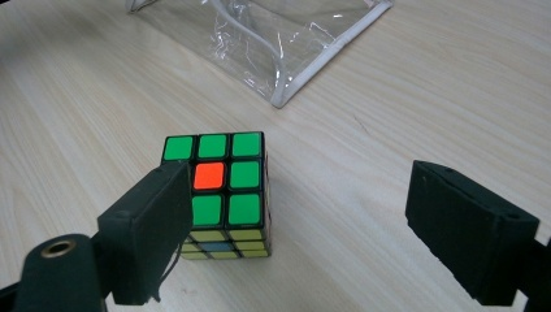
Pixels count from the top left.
The camera sees the colour puzzle cube located at (221, 189) at a depth of 14 cm.
From the viewpoint of this photo, the surface at (82, 134) is 24 cm away.
The distance between the lens and the surface at (189, 155) is 15 cm.
The surface at (250, 142) is at a depth of 15 cm.
distance from the surface at (237, 68) to the colour puzzle cube located at (221, 189) is roughly 17 cm
When the surface at (244, 25) and the surface at (118, 242) are compared by camera distance, the farther is the surface at (244, 25).
